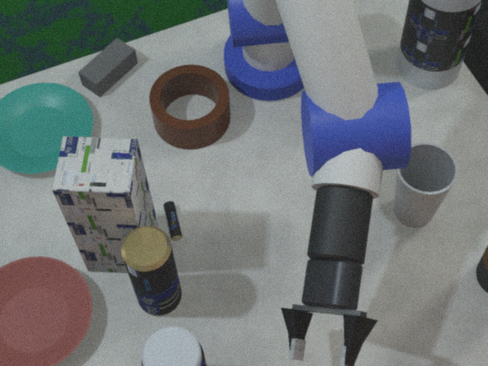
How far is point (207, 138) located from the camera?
3.548 ft

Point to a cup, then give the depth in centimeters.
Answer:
(423,176), 101.6 centimeters

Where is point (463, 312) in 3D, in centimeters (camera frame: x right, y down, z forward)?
(25.7, 15.1, 97.0)

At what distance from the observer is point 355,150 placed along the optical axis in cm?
86.5

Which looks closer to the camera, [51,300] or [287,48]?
[51,300]

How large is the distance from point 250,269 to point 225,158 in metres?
0.163

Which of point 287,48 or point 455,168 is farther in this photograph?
point 287,48

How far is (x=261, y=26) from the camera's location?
1022mm

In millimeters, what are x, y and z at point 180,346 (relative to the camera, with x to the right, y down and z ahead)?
(-63, 163, 827)

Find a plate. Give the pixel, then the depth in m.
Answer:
(41, 311), 0.979 m

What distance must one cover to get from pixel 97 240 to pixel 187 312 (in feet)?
0.455

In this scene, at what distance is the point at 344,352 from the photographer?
2.715 feet

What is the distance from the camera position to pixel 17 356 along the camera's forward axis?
3.108ft

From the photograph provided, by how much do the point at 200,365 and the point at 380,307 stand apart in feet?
0.822

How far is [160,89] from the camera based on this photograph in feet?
3.564

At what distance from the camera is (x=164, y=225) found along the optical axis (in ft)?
3.406

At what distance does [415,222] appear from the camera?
101.1 cm

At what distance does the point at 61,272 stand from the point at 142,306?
109 millimetres

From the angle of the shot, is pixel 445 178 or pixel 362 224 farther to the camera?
pixel 445 178
